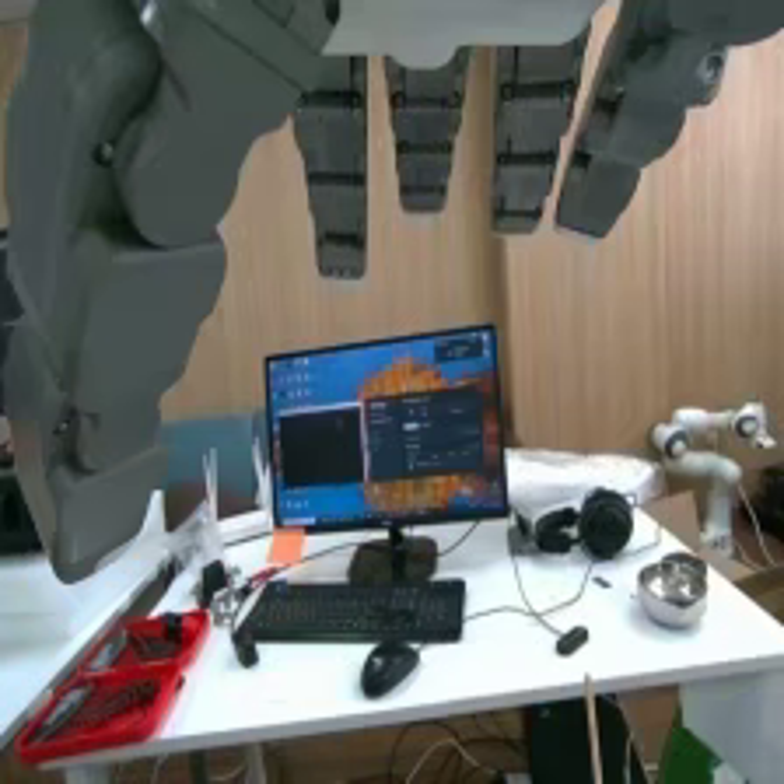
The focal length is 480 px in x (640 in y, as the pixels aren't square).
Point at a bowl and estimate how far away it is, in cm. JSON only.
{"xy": [673, 593], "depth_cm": 81.0}
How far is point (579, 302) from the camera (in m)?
2.553
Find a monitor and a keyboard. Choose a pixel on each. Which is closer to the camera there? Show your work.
Monitor: at (397, 435), depth ≈ 109.9 cm
Keyboard: at (285, 610), depth ≈ 98.8 cm
Compare the depths: 98.8 < 109.9
Closer to the camera: keyboard
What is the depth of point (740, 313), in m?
2.649
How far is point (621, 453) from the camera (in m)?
2.638
